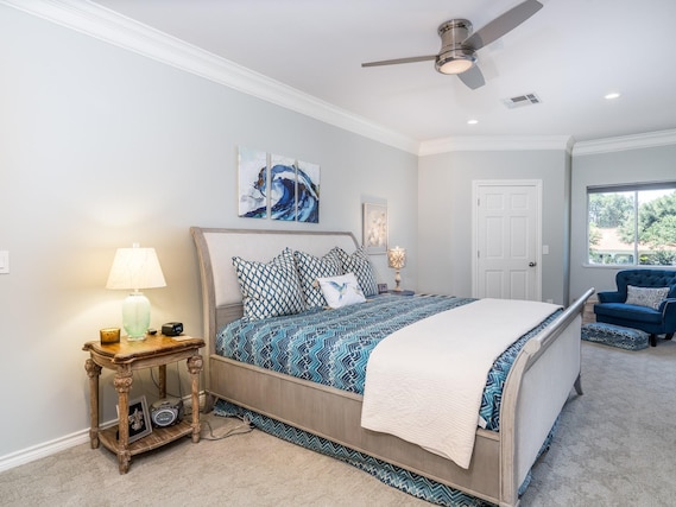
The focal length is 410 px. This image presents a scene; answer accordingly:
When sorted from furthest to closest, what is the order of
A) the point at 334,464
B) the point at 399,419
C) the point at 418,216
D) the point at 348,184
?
the point at 418,216, the point at 348,184, the point at 334,464, the point at 399,419

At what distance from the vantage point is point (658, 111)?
4.42 m

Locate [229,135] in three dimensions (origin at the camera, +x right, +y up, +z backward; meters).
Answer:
(-0.88, 0.96, -3.33)

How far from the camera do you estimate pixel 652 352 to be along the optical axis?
443 cm

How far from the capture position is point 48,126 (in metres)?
2.36

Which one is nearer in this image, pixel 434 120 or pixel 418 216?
pixel 434 120

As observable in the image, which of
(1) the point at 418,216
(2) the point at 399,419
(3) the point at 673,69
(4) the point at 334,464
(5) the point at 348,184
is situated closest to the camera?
(2) the point at 399,419

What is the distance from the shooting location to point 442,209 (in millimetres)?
5727

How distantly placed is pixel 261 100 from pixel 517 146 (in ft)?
12.1

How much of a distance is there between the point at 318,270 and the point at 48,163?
1.99m

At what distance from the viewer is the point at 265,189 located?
359 cm

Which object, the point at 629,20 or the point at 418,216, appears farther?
the point at 418,216

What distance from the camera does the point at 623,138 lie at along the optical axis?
18.1 feet

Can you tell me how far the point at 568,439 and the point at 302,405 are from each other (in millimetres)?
1665

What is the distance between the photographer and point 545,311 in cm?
288

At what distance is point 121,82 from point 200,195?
35.0 inches

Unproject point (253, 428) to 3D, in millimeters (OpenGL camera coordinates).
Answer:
(-559, -1159, -2701)

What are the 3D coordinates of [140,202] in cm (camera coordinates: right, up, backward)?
(-134, 35, -278)

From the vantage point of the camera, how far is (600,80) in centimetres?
355

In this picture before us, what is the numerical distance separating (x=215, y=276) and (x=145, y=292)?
0.48 metres

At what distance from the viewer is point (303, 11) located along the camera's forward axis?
8.22 ft

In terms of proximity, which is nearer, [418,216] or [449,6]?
[449,6]

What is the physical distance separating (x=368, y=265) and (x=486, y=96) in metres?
2.02
